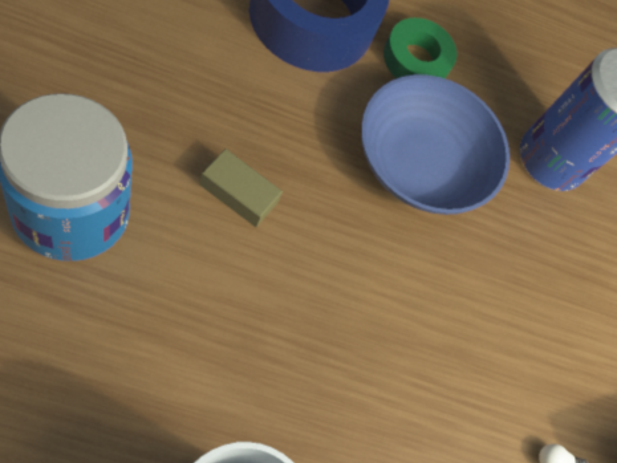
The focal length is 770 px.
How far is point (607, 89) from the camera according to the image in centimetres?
55.9

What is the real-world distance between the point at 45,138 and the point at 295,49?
0.24 metres

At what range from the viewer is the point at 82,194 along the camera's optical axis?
460 millimetres

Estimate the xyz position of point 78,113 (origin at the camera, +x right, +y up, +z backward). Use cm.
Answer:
(-14.1, 7.3, -48.1)

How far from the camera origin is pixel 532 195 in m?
0.66

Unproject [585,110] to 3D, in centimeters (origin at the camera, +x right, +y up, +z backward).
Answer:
(21.1, 9.2, -57.8)

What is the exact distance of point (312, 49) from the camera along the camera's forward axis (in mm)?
630

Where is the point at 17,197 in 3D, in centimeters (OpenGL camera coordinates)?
(-17.5, 2.1, -46.9)

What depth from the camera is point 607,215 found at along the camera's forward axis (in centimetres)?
66.8

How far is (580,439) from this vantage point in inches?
22.59

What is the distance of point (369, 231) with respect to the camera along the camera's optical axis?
0.60 m

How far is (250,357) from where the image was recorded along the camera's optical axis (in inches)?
21.30

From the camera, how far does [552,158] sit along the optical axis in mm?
629
